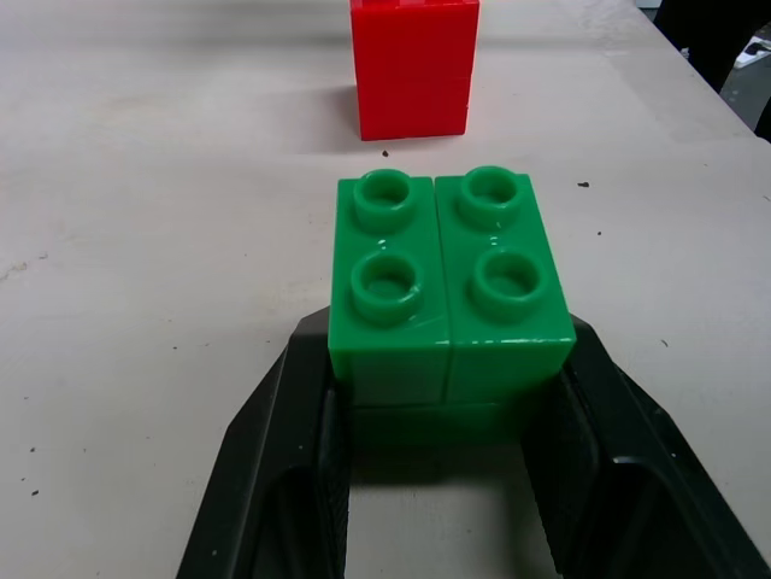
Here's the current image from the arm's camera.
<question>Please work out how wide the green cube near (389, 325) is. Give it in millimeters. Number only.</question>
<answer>16</answer>
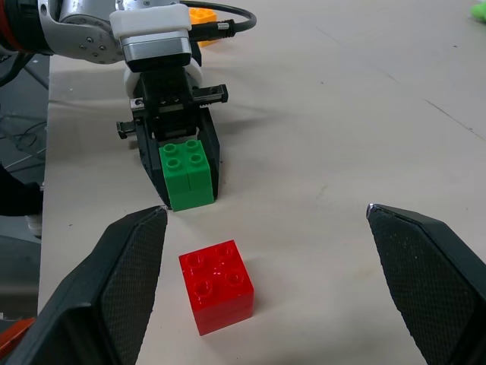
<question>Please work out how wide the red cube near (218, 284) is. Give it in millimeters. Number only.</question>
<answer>31</answer>
